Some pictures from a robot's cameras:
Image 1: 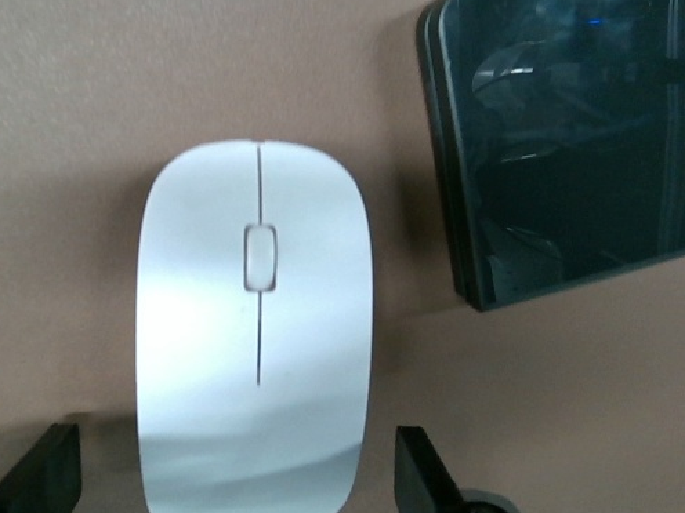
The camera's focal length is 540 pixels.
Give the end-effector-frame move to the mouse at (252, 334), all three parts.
1 cm to the right, 4 cm up and 3 cm back to get there.
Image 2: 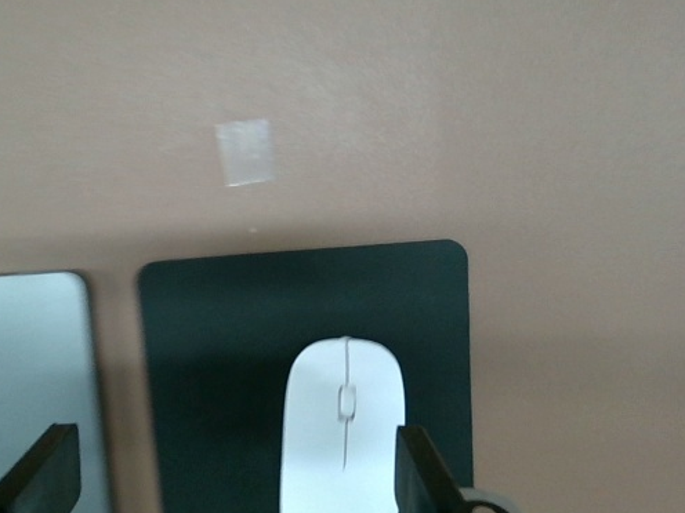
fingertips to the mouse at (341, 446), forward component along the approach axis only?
Approximately 9 cm.
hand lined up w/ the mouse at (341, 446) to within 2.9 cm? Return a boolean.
False
